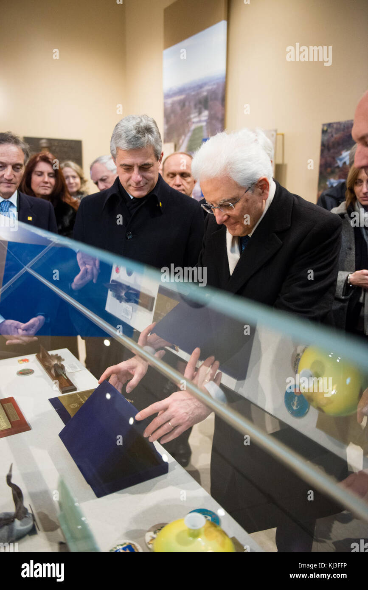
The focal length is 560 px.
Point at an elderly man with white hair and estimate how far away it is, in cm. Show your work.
Position in the image: (273, 277)
Edge pixels: (253, 133), (253, 531)
Size in pixels = 531 - 133 = 398 px
Physical size ≈ 107.1 cm
Distance from the camera = focal length · physical size / size in pixels = 560 · 107.1 / 398 = 150.7 cm
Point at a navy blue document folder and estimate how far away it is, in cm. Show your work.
Position in the image: (110, 443)
Edge pixels: (86, 400), (134, 484)
Size in pixels = √((134 - 86)² + (484 - 400)²) = 97 px
Physical size ≈ 20.8 cm
Distance from the camera = focal length · physical size / size in pixels = 560 · 20.8 / 97 = 120.1 cm
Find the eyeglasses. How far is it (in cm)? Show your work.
Position in the image: (223, 205)
Edge pixels: (205, 210), (252, 185)
Size in pixels = √((252 - 205)² + (210 - 185)²) = 53 px
Physical size ≈ 14.6 cm
Distance from the camera = focal length · physical size / size in pixels = 560 · 14.6 / 53 = 154.3 cm
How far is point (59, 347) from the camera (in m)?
1.76
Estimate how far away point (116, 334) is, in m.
1.47
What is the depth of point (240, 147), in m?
1.48
